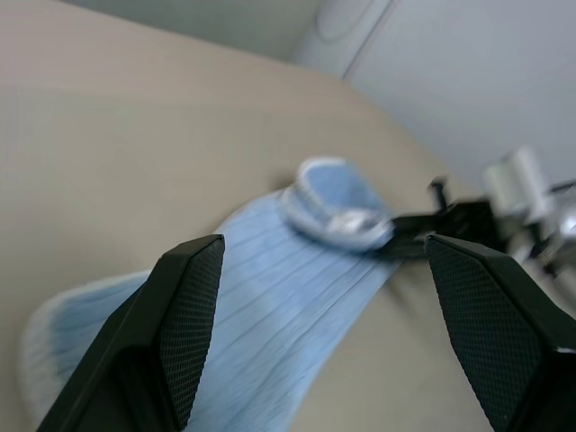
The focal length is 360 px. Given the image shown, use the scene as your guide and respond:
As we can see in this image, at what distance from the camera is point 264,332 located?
202mm

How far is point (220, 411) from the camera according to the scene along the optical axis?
16.2 centimetres

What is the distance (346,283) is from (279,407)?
112mm

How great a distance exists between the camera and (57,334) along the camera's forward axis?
14.7cm

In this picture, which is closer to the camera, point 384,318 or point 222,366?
point 222,366

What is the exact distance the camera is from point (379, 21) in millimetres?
823

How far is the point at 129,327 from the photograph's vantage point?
60mm

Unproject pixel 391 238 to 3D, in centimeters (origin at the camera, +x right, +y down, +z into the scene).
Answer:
(7.7, 1.6, 26.6)

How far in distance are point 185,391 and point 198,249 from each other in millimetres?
30

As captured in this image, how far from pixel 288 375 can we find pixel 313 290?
68 millimetres

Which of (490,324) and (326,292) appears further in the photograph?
(326,292)

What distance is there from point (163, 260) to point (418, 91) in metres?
0.853

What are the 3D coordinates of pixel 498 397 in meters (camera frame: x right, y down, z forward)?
(0.042, 0.036, 0.070)

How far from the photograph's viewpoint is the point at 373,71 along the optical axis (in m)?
0.848

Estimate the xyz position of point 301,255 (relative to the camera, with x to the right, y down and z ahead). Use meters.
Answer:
(0.010, 0.028, 0.263)

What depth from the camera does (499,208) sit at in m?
0.244

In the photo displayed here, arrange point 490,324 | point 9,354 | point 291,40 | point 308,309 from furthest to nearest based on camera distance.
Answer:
point 291,40
point 308,309
point 9,354
point 490,324

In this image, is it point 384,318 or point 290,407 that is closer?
point 290,407

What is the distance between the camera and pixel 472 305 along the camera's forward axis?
7.9 cm

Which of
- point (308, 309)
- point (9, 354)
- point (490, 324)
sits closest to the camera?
point (490, 324)

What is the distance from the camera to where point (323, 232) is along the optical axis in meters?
0.272

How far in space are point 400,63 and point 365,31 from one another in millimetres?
117
